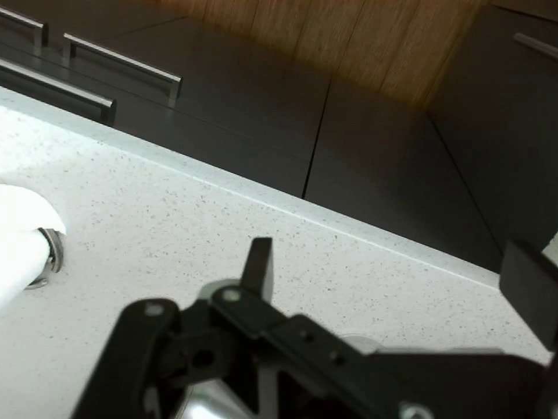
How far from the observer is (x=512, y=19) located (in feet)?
2.81

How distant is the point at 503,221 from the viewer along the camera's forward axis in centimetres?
59.1

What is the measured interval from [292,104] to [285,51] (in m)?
0.54

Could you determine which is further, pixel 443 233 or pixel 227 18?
pixel 227 18

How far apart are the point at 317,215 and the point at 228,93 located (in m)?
0.40

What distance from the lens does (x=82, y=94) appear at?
50.3 cm

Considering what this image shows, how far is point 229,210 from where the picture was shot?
450 mm

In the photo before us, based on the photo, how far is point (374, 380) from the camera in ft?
0.25

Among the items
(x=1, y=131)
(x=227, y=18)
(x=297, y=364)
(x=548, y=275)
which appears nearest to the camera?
(x=297, y=364)

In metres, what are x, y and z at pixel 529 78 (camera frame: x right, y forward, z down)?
(0.410, 0.672, -0.214)

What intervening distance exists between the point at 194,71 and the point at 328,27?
620 millimetres

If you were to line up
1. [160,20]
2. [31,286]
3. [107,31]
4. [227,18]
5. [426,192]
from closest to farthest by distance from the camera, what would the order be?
[31,286], [426,192], [107,31], [160,20], [227,18]

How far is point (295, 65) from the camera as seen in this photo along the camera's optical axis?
119.9 cm

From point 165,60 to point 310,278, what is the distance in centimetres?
53.9

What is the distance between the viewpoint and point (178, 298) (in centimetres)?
52.2

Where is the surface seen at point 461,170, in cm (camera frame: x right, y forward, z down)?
(35.8, 81.6, -7.6)

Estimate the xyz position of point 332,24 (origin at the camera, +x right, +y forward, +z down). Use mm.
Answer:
(160, 1266, -551)

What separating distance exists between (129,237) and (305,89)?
0.64m

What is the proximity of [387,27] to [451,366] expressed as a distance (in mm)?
1313

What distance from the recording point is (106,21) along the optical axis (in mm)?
890

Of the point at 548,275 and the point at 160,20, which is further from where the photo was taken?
the point at 160,20

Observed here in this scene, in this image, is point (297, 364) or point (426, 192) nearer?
point (297, 364)

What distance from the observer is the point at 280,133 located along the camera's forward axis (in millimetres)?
687
